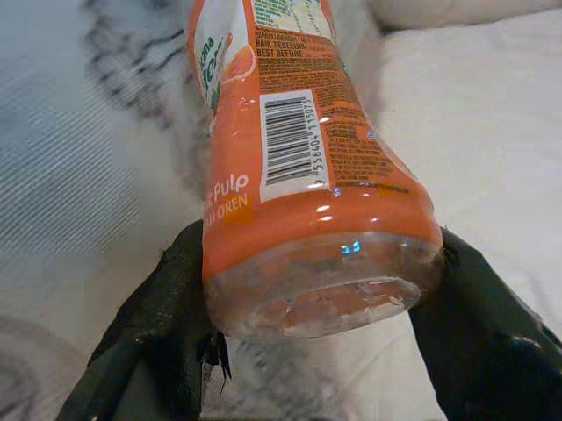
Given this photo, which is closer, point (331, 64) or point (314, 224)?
point (314, 224)

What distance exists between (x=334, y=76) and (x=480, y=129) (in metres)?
0.531

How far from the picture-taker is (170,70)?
159 mm

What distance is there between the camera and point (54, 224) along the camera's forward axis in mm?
104

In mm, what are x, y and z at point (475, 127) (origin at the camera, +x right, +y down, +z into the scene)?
(291, -129, 536)

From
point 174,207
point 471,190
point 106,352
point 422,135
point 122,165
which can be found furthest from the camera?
point 422,135

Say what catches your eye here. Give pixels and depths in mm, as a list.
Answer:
- bottle (307,149): 70 mm

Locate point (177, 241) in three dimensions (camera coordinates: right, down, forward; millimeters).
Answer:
(-24, 6, 82)

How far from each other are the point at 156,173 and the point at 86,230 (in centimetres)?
4.0

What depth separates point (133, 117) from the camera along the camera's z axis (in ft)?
0.446

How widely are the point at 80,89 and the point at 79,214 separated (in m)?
0.041

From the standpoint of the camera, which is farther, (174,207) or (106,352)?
(174,207)

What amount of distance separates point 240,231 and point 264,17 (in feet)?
0.220

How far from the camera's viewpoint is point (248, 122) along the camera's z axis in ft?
0.260

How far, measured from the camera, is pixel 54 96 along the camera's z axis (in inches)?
4.27

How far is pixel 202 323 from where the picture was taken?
0.073 metres

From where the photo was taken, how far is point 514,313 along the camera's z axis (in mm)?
62

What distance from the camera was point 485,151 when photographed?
0.483 metres
